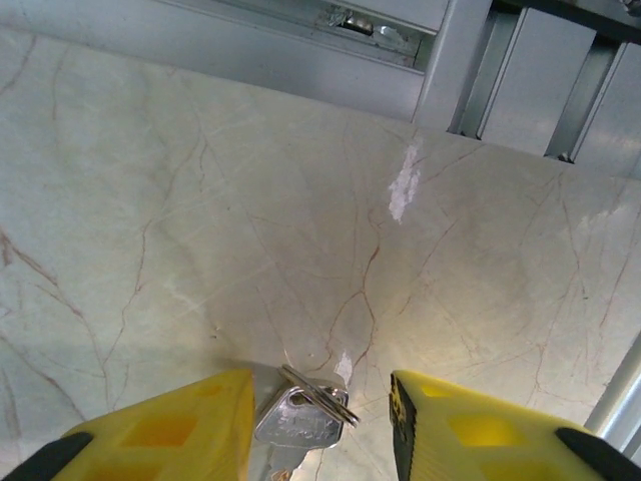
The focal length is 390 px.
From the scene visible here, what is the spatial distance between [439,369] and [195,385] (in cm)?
6.4

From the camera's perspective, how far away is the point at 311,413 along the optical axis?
10.5 cm

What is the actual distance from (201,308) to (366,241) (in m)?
0.040

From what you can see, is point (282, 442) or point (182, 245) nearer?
point (182, 245)

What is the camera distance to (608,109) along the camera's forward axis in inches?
3.92

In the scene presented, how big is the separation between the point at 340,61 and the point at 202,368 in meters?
0.078

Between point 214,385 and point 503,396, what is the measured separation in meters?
0.085

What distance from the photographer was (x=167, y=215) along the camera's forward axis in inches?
3.18

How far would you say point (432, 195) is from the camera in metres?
0.087

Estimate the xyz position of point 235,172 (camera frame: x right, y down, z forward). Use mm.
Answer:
(-16, -14, 79)

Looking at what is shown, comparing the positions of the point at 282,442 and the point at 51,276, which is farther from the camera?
the point at 282,442

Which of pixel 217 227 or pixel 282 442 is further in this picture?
pixel 282 442

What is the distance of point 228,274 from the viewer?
0.087 m

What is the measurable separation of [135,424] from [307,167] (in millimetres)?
57

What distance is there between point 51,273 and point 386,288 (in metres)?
0.073

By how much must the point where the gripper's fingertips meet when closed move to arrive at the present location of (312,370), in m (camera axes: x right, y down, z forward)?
(-0.002, -0.002, 0.008)

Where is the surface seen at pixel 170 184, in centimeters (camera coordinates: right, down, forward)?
(-2.9, -1.1, 7.9)

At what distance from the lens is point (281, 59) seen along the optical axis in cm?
8.1

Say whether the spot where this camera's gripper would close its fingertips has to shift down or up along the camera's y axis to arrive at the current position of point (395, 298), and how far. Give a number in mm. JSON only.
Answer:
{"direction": "up", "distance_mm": 21}

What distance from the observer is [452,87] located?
0.305 ft

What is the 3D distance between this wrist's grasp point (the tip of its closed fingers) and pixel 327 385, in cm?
1.0

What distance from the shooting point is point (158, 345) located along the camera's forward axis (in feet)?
0.300

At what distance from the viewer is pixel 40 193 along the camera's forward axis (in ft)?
0.248

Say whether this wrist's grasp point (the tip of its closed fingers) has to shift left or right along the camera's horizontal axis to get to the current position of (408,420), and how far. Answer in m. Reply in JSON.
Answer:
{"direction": "right", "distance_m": 0.017}

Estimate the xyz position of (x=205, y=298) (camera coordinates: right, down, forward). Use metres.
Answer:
(-0.025, 0.013, 0.089)
